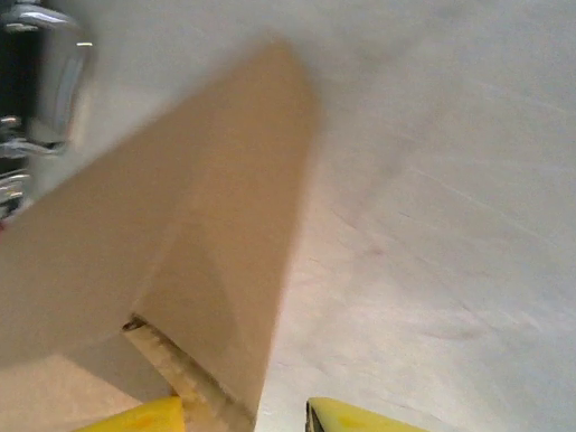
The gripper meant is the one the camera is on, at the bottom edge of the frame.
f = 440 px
Give the fingertip-relative position of the cardboard at <205, 278>, gripper frame.
(a) left: 0.009 metres, then down: 0.026 metres, then forward: 0.016 metres (b) left: 0.009 metres, then up: 0.026 metres, then forward: 0.016 metres
b
If you want to line up with the metal handle at <26, 15>, is it a left or a right move?
(a) right (b) left
b
Give the vertical distance between the gripper's pointing direction and the metal handle at <26, 15> in the hand-mounted camera view.
(a) up: 0.084 metres (b) down: 0.084 metres
a
How far must the end effector move forward until its tips are level with the metal handle at <26, 15>?
(a) 0.193 metres (b) 0.667 metres (c) 0.359 metres (d) 0.104 metres
a
